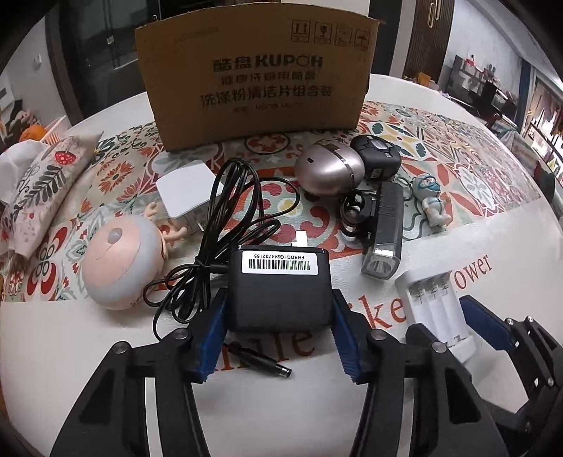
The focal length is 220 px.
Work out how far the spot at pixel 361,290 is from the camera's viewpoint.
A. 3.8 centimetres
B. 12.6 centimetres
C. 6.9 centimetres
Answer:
B
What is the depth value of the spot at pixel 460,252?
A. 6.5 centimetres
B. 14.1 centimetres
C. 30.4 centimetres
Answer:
B
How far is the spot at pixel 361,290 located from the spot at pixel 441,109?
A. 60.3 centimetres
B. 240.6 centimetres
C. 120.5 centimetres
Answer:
A
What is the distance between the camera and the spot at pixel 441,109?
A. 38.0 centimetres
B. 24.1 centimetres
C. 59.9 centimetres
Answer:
A
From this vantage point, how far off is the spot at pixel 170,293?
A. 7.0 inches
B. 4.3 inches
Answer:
B
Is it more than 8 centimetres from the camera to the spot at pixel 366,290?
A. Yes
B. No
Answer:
A
